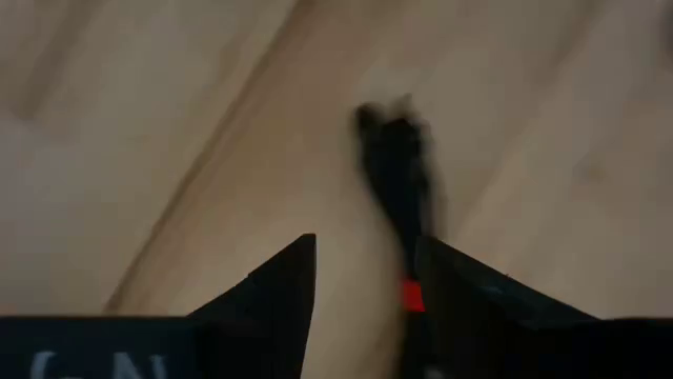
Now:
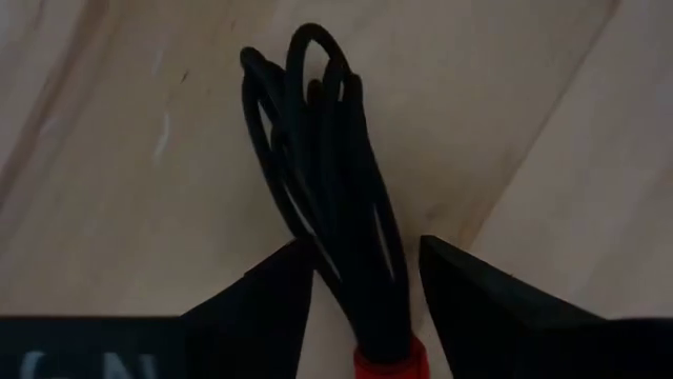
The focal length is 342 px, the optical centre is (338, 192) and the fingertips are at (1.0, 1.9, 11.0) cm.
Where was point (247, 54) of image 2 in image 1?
[360, 111]
